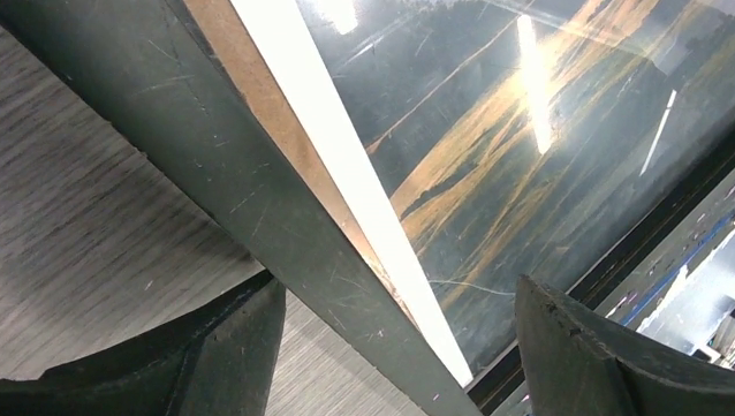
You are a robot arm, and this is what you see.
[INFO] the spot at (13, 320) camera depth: 121 mm
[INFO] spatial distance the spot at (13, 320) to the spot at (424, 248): 124 mm
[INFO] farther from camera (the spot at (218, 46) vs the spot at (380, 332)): the spot at (380, 332)
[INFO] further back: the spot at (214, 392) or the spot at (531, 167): the spot at (531, 167)
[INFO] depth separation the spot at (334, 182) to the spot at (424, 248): 41 mm
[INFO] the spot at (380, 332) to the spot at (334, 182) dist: 70 mm
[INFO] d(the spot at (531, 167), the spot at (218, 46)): 140 mm
